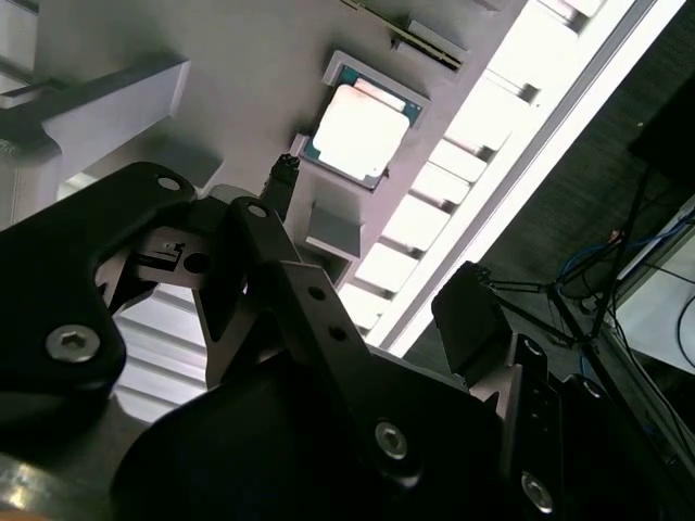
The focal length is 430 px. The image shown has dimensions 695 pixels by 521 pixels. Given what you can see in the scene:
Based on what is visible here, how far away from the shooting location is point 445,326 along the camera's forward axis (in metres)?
0.141

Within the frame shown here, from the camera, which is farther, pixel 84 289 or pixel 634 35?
pixel 634 35

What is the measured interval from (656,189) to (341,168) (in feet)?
4.010

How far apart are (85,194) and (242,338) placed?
4.4 cm

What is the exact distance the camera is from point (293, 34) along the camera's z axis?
0.221 metres

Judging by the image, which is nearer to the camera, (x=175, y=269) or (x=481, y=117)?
(x=175, y=269)

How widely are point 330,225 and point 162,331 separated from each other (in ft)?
0.585

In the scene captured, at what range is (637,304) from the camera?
3.884 feet

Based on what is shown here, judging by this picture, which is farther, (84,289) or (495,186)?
(495,186)

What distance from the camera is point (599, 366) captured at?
93.2 centimetres

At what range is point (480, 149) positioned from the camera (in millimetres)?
260

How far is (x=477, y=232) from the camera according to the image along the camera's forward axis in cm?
28.9

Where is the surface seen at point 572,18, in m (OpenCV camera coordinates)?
(0.118, -0.124, 0.221)

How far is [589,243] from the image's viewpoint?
4.112 ft

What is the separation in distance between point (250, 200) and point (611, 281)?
3.695ft

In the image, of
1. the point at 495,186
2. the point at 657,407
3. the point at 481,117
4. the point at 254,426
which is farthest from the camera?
the point at 657,407

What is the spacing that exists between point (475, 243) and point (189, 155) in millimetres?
190

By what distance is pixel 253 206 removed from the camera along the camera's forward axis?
0.113 meters

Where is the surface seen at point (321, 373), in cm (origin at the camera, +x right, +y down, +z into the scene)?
(-0.4, 1.9, 7.1)

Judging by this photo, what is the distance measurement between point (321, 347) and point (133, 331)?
12.58 inches

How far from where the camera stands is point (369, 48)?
22.3 centimetres

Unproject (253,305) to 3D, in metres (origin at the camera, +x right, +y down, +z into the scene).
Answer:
(-0.020, 0.010, 0.094)

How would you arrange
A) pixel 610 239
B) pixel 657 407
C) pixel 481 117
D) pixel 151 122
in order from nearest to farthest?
1. pixel 151 122
2. pixel 481 117
3. pixel 657 407
4. pixel 610 239
